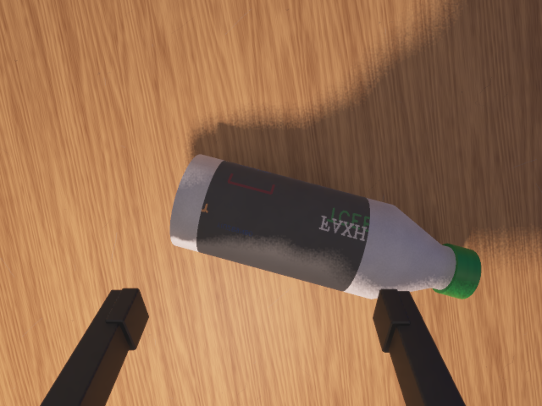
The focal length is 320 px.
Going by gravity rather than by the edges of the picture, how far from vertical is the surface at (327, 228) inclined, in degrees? Approx. 72 degrees.
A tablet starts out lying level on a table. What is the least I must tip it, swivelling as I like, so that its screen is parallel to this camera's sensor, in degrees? Approx. 7 degrees.
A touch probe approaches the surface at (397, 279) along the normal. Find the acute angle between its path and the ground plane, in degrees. Approx. 60 degrees.
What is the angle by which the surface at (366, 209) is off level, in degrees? Approx. 54 degrees.
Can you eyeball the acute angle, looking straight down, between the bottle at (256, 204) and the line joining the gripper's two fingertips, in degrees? Approx. 15 degrees.
